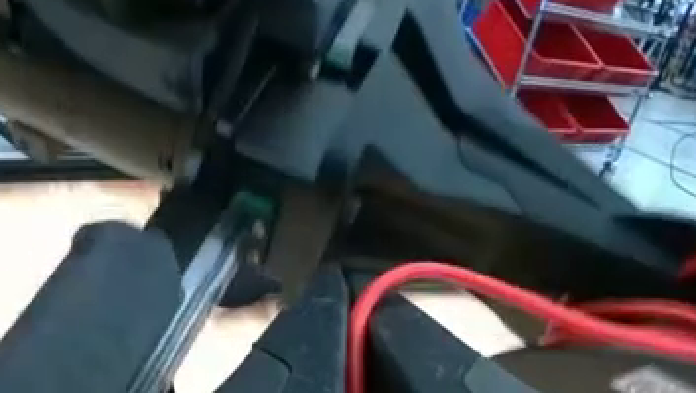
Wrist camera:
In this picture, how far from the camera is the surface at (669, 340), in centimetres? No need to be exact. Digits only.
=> 13
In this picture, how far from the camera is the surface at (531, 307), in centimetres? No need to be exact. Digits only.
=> 13
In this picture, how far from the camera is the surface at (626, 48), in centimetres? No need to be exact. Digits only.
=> 353
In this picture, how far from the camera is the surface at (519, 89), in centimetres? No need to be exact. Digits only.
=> 312
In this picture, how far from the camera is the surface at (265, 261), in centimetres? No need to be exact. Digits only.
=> 13
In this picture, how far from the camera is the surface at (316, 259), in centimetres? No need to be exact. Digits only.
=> 12
